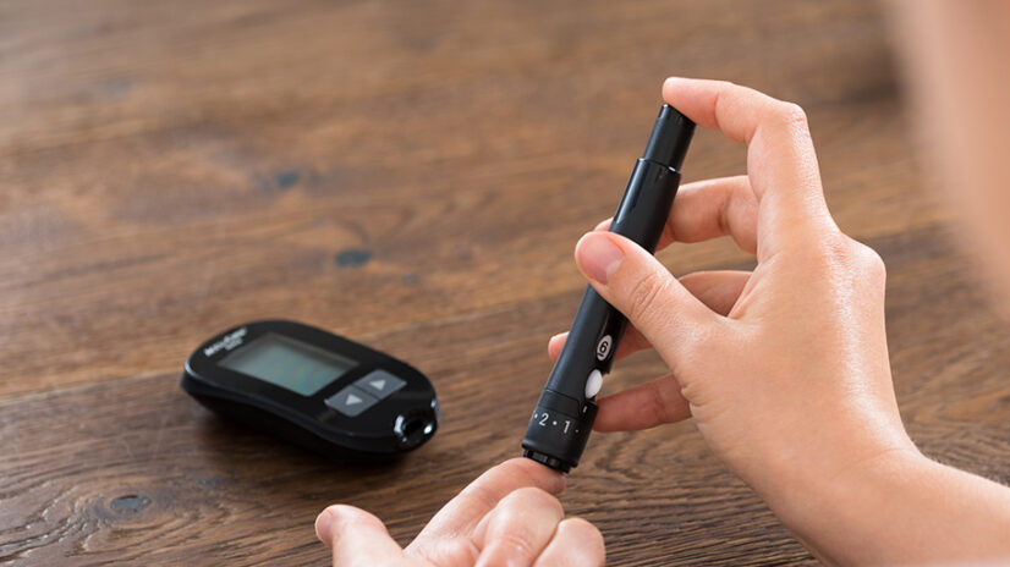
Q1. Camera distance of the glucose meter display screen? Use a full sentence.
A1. In camera coordinates, the glucose meter display screen has a depth of 54.0 cm.

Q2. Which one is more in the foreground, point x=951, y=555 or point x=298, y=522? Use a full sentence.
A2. The nearer to the camera, of point x=951, y=555 and point x=298, y=522, is point x=951, y=555.

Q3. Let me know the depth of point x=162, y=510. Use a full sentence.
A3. The picture puts point x=162, y=510 at a depth of 50.5 cm.

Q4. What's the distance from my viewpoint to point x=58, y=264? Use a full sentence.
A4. The estimated depth of point x=58, y=264 from the camera is 62.3 cm.

